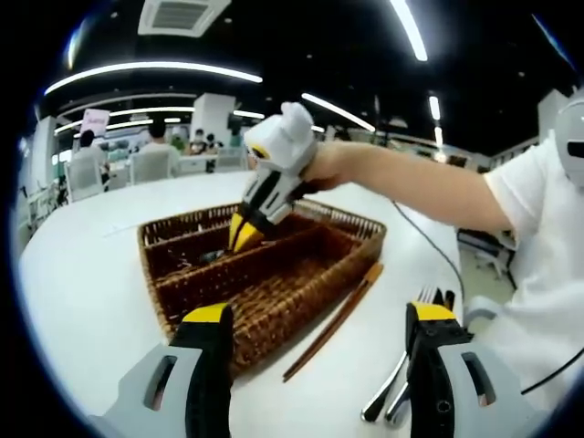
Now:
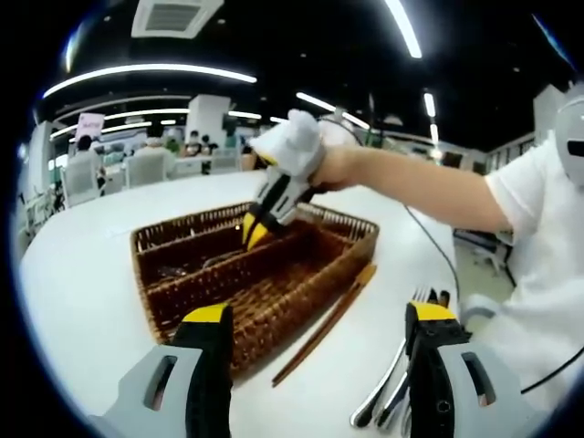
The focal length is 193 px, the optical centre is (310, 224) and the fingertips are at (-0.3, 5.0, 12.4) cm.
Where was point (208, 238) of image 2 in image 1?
[216, 234]
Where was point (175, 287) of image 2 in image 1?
[185, 281]
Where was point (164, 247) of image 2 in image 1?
[172, 242]
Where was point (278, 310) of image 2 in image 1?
[291, 304]
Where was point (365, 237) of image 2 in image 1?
[372, 237]
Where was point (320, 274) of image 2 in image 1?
[331, 270]
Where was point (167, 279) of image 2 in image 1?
[176, 273]
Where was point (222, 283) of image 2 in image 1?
[232, 278]
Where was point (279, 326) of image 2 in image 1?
[291, 320]
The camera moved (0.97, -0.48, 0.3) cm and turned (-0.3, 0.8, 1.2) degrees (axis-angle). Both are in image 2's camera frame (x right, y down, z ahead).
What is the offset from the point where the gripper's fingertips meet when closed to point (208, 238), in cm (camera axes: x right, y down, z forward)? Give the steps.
Match in image 1: (216, 234)
Lens distortion: small
Corrected for the turn = (216, 234) rotated by (0.3, -0.8, -1.2) degrees = (213, 235)
Shift in x = 213 − 208 = 5 px, too small to triangulate
Depth ≈ 24.7 cm
Right of the camera ≈ -14.5 cm
Down from the camera ≈ 2.0 cm
Offset = (right, down, depth) − fingertips = (-14.5, 2.0, 24.7) − (-0.3, 5.0, 12.4) = (-14.2, -3.0, 12.3) cm
Between the fingers? no
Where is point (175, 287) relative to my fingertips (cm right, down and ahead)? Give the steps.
Match in image 1: (185, 281)
Lens distortion: too large to triangulate
Depth ≈ 14.3 cm
Right of the camera ≈ -12.8 cm
Down from the camera ≈ 6.0 cm
Offset = (right, down, depth) − fingertips = (-12.8, 6.0, 14.3) − (-0.3, 5.0, 12.4) = (-12.5, 1.0, 1.9) cm
Between the fingers? no
